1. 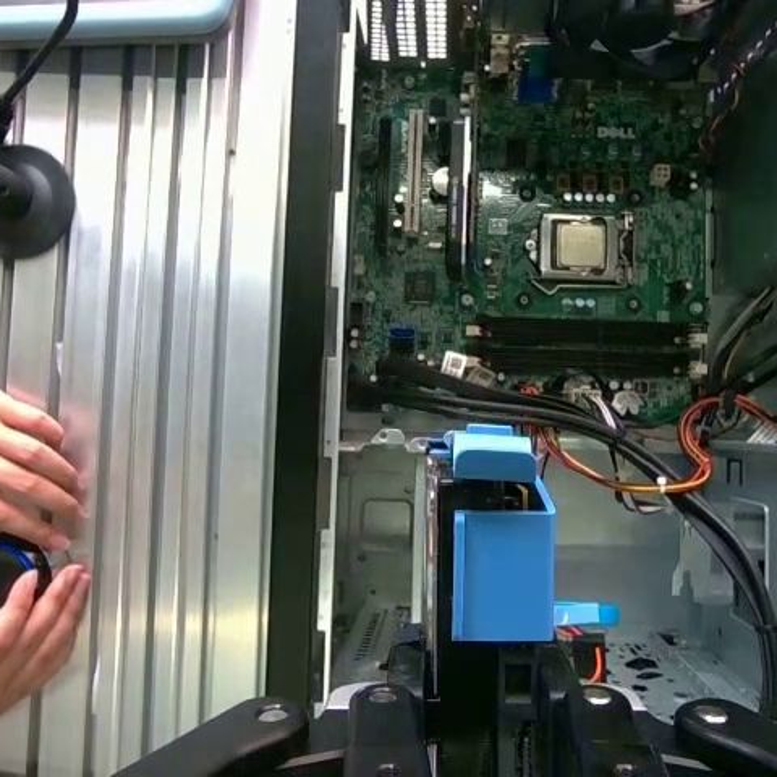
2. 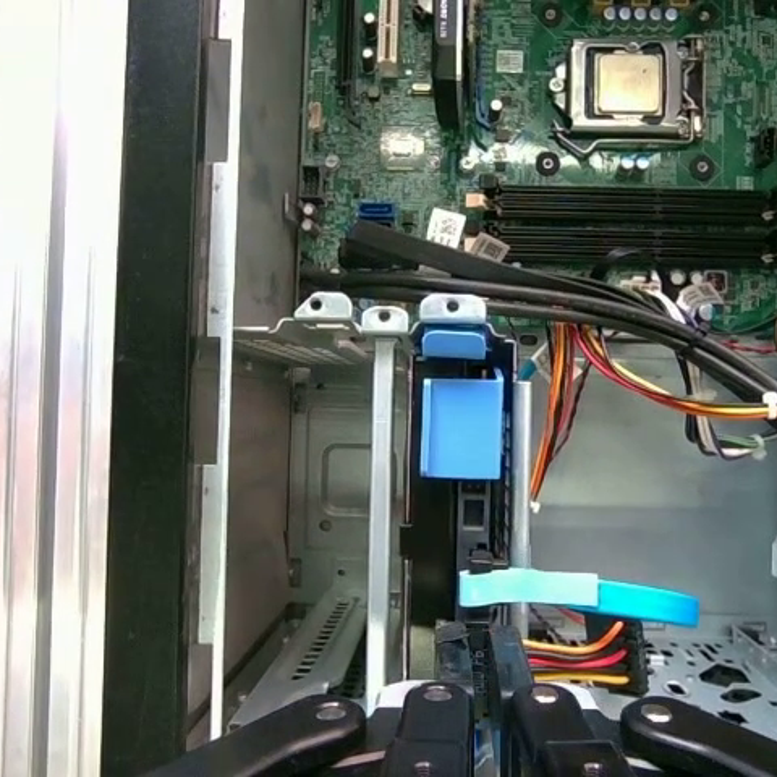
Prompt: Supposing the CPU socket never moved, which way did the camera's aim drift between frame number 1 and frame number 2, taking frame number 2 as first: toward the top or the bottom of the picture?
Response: the top

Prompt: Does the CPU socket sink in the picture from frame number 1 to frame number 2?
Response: no

